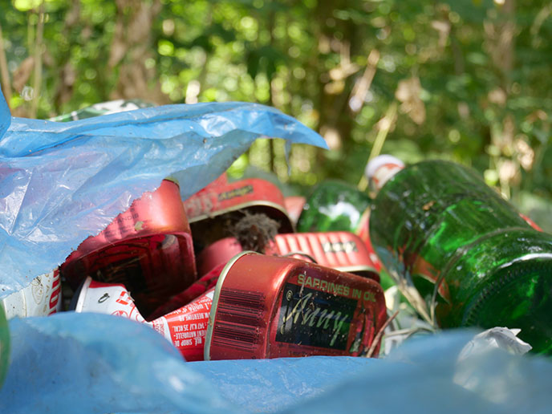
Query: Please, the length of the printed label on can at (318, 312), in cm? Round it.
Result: Approximately 5 cm
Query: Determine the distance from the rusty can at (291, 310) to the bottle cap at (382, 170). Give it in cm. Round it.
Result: Approximately 22 cm
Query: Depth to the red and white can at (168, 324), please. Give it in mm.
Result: Approximately 478 mm
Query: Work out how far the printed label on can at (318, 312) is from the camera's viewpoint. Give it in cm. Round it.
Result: Approximately 48 cm
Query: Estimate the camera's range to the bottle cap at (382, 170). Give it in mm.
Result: Approximately 653 mm
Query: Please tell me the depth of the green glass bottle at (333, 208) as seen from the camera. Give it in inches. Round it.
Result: Approximately 26 in
